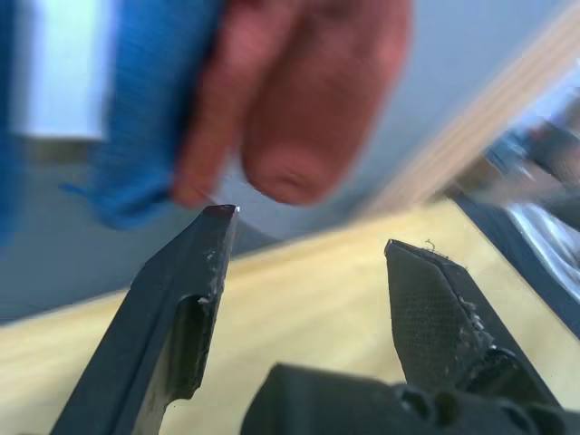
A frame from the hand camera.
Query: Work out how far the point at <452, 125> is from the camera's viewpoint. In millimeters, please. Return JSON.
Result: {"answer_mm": 420}
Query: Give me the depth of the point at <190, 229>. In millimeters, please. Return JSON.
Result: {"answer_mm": 79}
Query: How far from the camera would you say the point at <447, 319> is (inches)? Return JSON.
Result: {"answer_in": 2.8}
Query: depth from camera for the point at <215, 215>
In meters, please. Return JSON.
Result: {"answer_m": 0.085}
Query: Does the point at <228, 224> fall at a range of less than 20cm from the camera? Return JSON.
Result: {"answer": true}
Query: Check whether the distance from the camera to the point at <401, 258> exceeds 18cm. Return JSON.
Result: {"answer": false}
